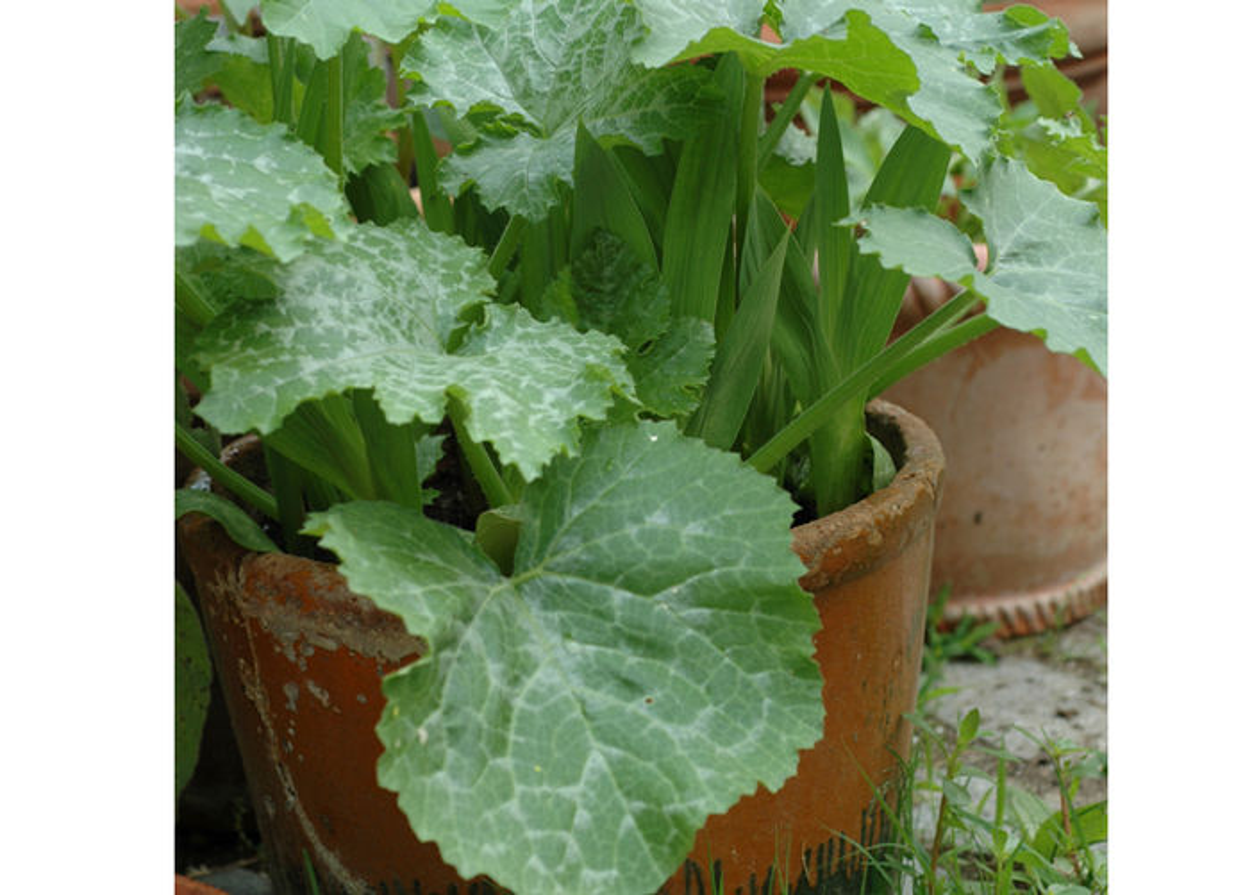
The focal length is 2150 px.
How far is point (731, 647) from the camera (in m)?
0.946
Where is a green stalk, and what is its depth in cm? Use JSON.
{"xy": [856, 384], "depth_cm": 105.2}
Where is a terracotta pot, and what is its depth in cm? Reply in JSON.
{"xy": [1013, 474], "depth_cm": 155.2}
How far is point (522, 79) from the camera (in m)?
1.073
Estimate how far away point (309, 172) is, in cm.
92.8
